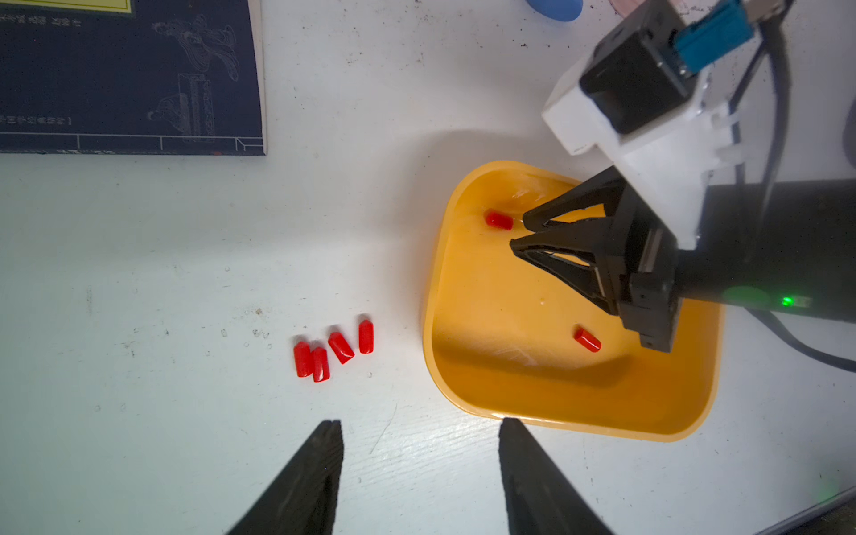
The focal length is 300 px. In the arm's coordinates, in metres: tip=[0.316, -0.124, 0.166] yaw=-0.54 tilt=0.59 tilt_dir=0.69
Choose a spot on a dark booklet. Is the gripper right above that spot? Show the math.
Dark booklet: at (126, 76)
Spot straight below the gripper: (382, 346)
Gap right in the image ~ -0.180 m
Gap up in the image ~ 0.181 m
Image right, in the arm's axes = (cos(yaw), sin(yaw)) = (cos(-0.54), sin(-0.54)) = (0.858, -0.514)
Image up, in the arm's axes = (-sin(yaw), cos(yaw)) = (0.514, 0.858)
Move = gap right * image right + gap up * image up = -0.180 * (0.858, -0.514) + 0.181 * (0.514, 0.858) = (-0.061, 0.248) m
Goal = tip + move = (0.316, -0.124) + (-0.061, 0.248) = (0.255, 0.124) m
Length of the move = sqrt((-0.061)**2 + 0.248**2) = 0.255 m
Lined up (within 0.02 m)? 0.255 >= 0.02, so no
